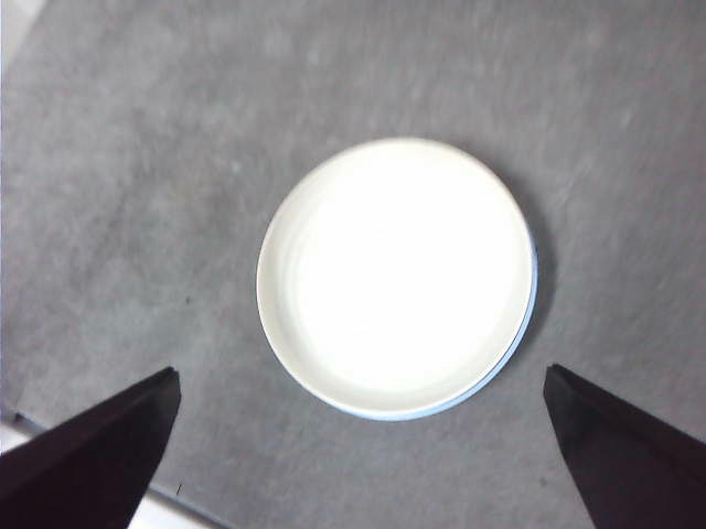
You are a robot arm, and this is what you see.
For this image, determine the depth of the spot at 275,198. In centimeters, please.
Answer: 44.7 cm
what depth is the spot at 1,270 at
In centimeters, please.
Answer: 56.4 cm
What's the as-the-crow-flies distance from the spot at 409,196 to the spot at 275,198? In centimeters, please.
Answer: 12.8 cm
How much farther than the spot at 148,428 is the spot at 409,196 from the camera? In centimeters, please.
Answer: 28.5 cm
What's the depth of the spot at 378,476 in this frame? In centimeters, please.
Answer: 34.4 cm
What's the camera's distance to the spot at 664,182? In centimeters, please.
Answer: 33.0 cm
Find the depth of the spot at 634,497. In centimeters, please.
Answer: 8.8 cm
